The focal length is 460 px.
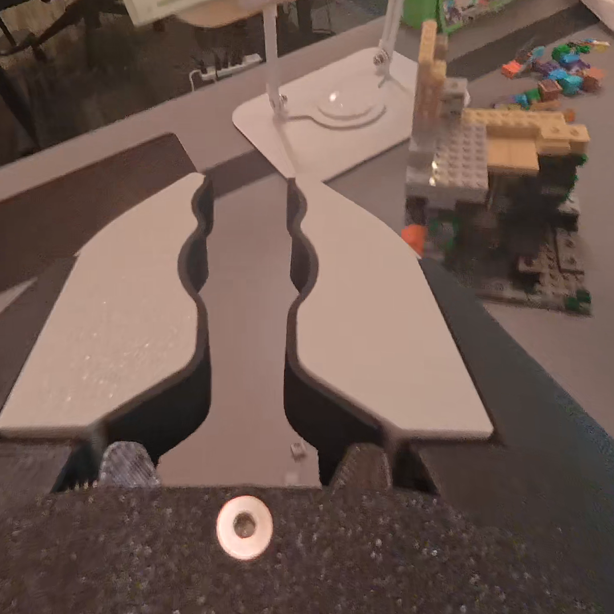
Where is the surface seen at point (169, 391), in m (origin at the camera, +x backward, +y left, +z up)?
(-0.070, 0.021, -0.012)

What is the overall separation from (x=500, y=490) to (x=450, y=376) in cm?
1.7

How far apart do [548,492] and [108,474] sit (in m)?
0.054

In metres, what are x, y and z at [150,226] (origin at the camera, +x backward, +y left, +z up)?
(-0.096, 0.035, 0.018)

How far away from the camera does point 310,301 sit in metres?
0.086

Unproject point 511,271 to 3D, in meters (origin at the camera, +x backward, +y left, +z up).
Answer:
(-0.365, -0.148, 0.033)

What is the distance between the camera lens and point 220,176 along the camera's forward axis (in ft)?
1.469

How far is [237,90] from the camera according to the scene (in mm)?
526

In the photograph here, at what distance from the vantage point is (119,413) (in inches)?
2.58

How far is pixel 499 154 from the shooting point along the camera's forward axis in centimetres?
31.5

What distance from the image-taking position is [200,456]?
31.7cm

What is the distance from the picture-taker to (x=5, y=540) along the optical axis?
50 millimetres

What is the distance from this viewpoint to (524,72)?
495 mm

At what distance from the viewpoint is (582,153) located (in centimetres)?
32.5

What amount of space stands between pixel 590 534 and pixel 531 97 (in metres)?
0.494
